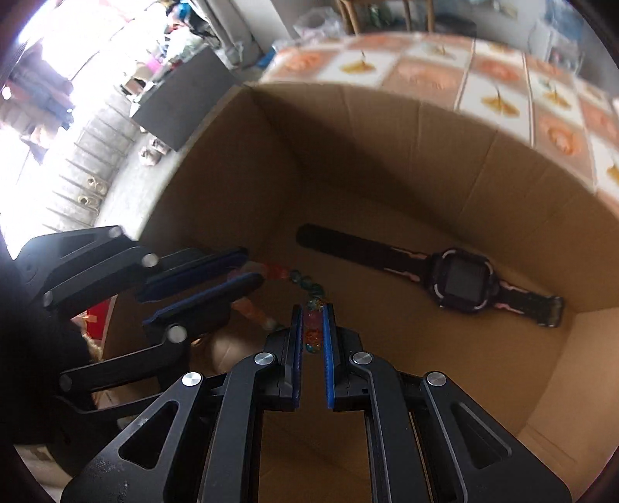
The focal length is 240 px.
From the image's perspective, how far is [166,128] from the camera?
927 millimetres

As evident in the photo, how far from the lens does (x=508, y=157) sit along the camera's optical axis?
0.203 feet

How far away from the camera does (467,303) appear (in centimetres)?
12.6

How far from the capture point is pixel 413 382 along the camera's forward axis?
0.225 feet

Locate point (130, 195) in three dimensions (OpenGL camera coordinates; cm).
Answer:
(-121.0, 38.9, -116.3)

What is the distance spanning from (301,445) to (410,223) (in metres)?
0.186

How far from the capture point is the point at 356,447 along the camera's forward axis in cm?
13.1

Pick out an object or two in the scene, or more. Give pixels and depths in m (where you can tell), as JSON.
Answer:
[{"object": "watch", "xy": [460, 280], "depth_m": 0.133}, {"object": "box", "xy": [406, 166], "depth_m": 0.107}, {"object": "bead bracelet", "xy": [305, 280]}]

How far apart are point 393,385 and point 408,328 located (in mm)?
94

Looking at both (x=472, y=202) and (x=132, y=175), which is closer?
(x=472, y=202)

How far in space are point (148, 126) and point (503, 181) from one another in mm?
1350

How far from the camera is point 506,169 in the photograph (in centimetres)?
6.6

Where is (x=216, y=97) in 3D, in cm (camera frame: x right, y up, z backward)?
(-51.7, 81.7, -95.7)

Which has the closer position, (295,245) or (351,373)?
(351,373)

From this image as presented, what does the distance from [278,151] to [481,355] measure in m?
0.195

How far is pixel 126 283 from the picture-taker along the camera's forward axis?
86mm

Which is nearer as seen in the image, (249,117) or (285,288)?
(249,117)

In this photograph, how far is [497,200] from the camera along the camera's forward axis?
0.274 feet
